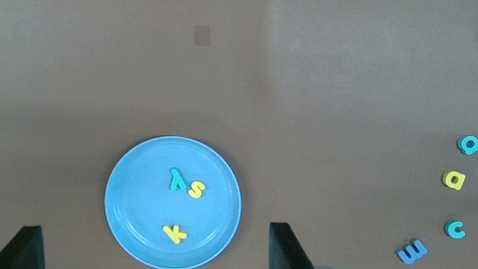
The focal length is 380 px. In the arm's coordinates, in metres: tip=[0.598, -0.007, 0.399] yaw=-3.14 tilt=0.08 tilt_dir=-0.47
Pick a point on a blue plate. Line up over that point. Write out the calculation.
Blue plate: at (130, 226)
Where the gripper would land: (196, 115)
Gap right in the picture ≈ -0.100 m
Gap up in the picture ≈ -0.165 m
Picture right, in the arm's axes = (cos(yaw), sin(yaw)) = (cos(-3.14), sin(-3.14)) = (-1.000, -0.002)
Picture up, in the arm's axes = (-sin(yaw), cos(yaw)) = (0.002, -1.000)
Move = gap right × picture right + gap up × picture up = -0.100 × (-1.000, -0.002) + (-0.165) × (0.002, -1.000) = (0.100, 0.165) m
Goal = tip + move = (0.598, -0.007) + (0.100, 0.165) = (0.698, 0.158) m
Length of the move = √(0.100² + 0.165²) = 0.193 m
Lined up before the move (within 0.02 m)? 0.193 ≥ 0.02, so no
